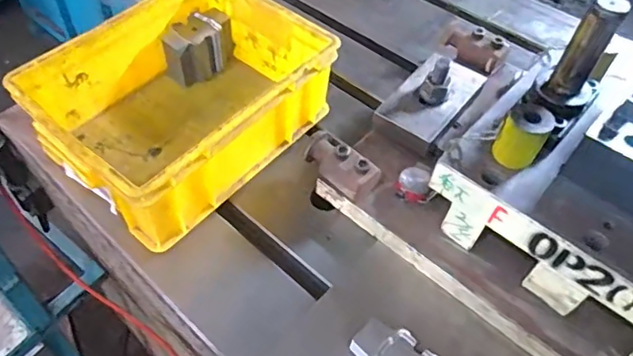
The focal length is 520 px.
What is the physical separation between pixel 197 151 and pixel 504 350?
385 mm

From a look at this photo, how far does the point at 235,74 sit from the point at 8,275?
0.557 meters

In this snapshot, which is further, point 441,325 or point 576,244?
point 441,325

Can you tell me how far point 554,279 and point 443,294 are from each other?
0.369 feet

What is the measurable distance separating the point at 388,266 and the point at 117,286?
81.6 cm

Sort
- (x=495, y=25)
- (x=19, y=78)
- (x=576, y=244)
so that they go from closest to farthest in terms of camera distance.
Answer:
(x=576, y=244) < (x=19, y=78) < (x=495, y=25)

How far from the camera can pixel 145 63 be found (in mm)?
768

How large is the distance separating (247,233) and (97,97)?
31.4cm

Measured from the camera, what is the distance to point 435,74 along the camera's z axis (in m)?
0.682

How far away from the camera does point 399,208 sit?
2.104 feet

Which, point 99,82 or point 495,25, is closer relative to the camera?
point 99,82

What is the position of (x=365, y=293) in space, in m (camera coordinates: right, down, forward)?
(0.053, 0.130, 0.603)

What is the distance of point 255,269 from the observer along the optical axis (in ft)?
2.179

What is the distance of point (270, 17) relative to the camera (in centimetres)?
75.8

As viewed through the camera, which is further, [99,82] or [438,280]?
[99,82]

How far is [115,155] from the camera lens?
0.709 meters

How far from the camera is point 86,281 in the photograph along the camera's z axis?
1088mm

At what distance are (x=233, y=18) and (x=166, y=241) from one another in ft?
1.212

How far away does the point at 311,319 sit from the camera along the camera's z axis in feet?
1.890

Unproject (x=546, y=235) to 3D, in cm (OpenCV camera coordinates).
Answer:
(21.7, 5.5, 52.5)

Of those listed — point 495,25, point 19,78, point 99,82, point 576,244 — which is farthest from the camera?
point 495,25

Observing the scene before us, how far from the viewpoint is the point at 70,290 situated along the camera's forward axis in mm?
1076

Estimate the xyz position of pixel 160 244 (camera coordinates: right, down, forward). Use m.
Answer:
(-0.189, 0.080, 0.619)
